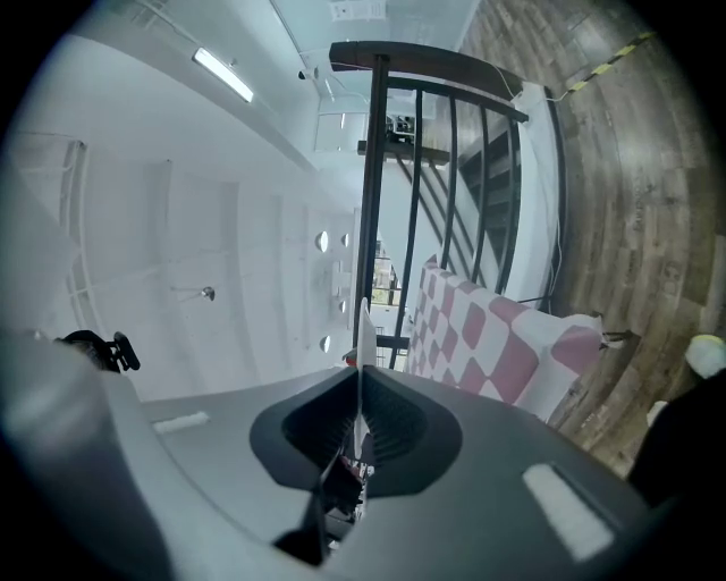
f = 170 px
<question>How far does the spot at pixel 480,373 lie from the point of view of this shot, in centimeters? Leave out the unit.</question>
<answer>26.5</answer>
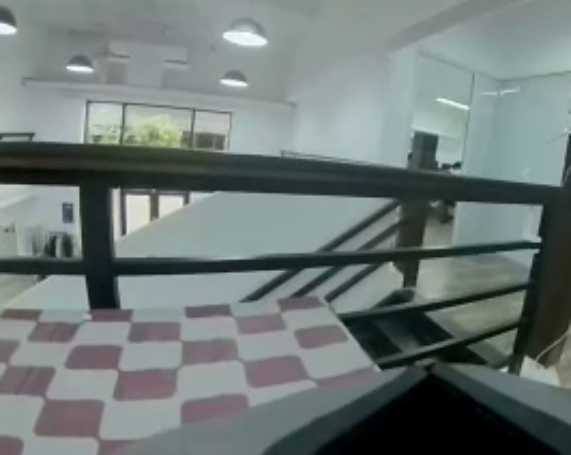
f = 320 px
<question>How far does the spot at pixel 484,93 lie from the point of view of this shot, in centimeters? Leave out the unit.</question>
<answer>365.9</answer>
